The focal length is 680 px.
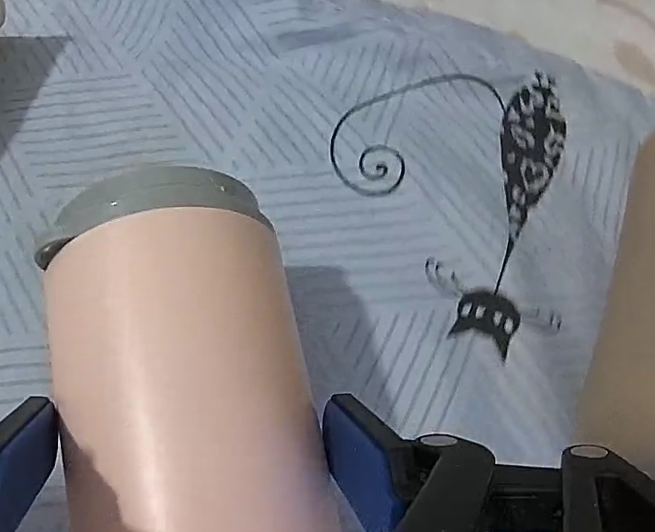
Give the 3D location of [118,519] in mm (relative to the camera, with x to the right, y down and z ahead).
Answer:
(-35, 44, 109)

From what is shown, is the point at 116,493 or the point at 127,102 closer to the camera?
the point at 116,493

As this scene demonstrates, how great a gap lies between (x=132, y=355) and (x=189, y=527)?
0.032 m

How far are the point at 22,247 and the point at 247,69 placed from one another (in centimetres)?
10.5

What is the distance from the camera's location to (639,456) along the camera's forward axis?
0.524ft

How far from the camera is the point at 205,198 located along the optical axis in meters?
0.134

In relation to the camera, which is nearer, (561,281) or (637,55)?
(561,281)

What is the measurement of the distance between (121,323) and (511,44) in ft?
0.686

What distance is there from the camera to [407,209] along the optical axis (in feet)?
0.748

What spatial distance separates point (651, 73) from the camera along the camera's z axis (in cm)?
29.5

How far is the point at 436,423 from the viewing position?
0.649 feet

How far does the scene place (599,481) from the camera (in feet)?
0.290

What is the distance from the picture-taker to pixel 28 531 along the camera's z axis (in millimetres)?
169

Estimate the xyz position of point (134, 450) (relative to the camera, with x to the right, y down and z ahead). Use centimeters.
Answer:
(-3.2, 3.2, 11.2)

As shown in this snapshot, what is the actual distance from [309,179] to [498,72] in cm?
9.2

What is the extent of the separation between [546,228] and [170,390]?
158 mm

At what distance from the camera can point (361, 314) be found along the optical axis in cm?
21.1

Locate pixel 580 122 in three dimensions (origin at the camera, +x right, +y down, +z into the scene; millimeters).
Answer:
(100, -54, 250)

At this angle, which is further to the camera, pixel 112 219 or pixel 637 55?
pixel 637 55

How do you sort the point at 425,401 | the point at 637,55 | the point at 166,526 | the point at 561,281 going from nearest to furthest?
the point at 166,526 → the point at 425,401 → the point at 561,281 → the point at 637,55

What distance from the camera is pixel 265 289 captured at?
0.450ft

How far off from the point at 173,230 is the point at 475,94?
16.2cm

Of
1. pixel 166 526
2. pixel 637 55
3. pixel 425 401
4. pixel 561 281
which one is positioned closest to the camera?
pixel 166 526
